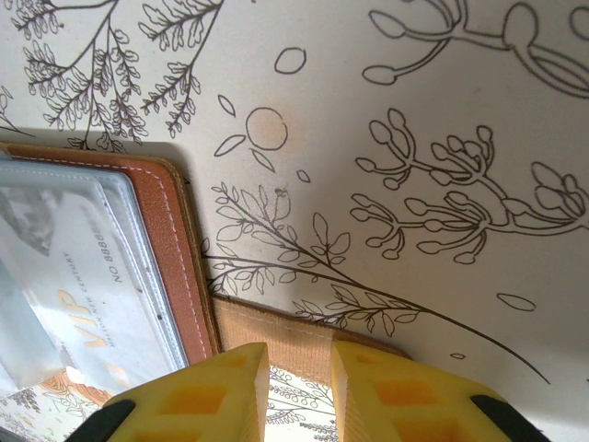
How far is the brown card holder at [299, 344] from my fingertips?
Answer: 0.5 centimeters.
